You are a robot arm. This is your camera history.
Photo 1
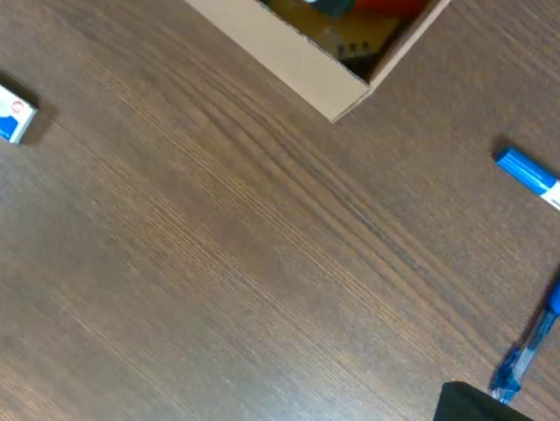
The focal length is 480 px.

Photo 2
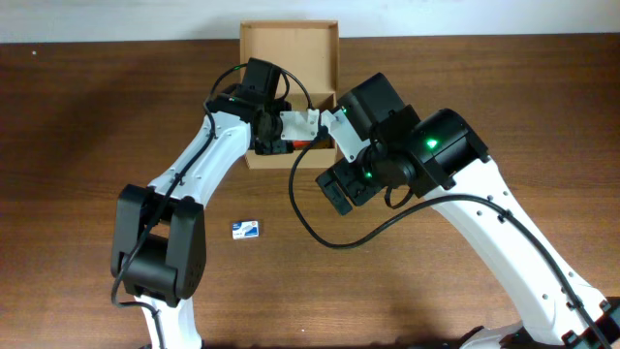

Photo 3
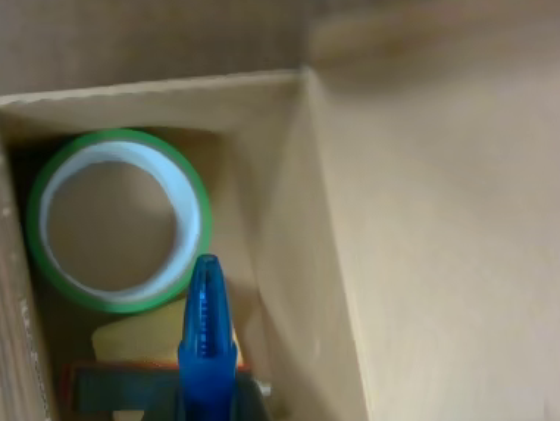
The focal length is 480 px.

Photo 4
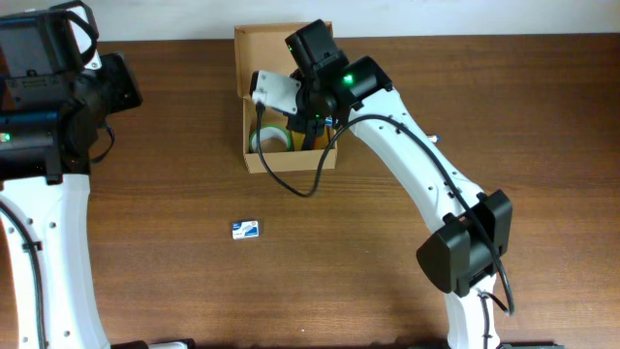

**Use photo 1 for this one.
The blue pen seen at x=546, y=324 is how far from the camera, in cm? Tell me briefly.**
35.9 centimetres or so.

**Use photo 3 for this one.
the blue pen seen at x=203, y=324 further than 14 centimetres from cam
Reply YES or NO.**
NO

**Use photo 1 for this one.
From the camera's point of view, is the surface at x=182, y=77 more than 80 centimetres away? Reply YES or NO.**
NO

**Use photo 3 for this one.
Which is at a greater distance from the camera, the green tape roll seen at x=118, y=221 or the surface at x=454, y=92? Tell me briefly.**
The green tape roll seen at x=118, y=221 is farther.

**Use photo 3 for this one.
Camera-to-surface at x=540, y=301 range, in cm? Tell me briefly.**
21.2 centimetres.

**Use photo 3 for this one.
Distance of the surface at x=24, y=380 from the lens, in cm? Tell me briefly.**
24.3 centimetres.

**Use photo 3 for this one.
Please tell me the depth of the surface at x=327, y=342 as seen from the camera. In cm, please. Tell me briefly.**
Looks like 23.7 centimetres.

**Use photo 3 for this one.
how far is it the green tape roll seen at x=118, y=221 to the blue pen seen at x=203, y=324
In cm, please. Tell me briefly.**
~20.9 centimetres

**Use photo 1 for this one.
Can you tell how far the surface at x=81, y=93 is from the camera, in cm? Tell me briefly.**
It's about 32.9 centimetres away.

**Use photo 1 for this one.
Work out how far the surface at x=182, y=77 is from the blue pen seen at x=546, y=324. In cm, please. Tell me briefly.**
Roughly 30.8 centimetres.

